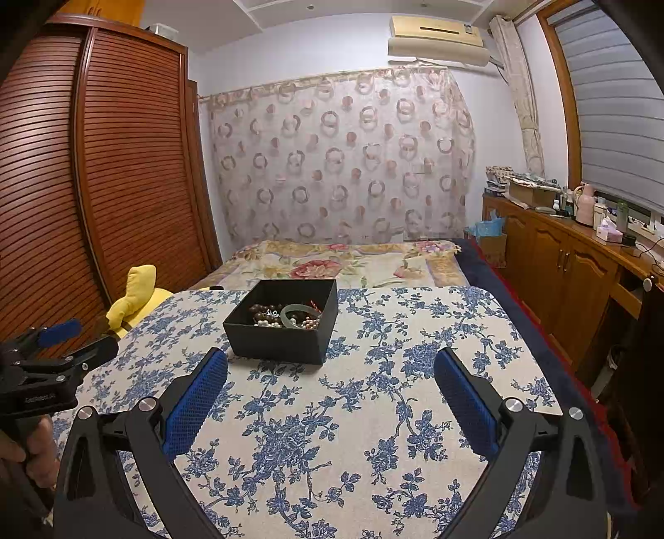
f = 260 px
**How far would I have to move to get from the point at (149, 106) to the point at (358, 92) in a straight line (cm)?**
159.3

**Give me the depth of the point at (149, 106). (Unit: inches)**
30.1

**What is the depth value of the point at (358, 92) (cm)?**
168.4

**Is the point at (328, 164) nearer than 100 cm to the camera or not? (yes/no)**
No

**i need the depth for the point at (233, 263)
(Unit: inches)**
54.3

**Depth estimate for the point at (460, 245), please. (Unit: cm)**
136.2

